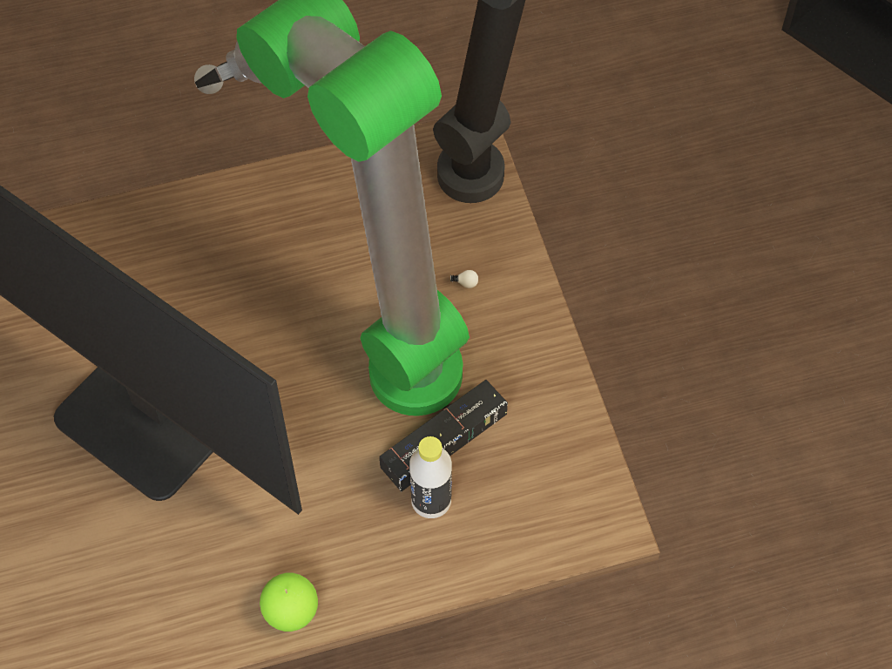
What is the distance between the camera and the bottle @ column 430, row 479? Estimated at 2.07m.
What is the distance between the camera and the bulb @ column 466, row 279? Estimated at 2.34m.
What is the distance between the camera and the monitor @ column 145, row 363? Estimated at 2.02m.
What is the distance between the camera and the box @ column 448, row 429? Estimated at 2.20m.
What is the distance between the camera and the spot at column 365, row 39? Estimated at 3.53m.
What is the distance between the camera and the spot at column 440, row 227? Estimated at 2.41m.
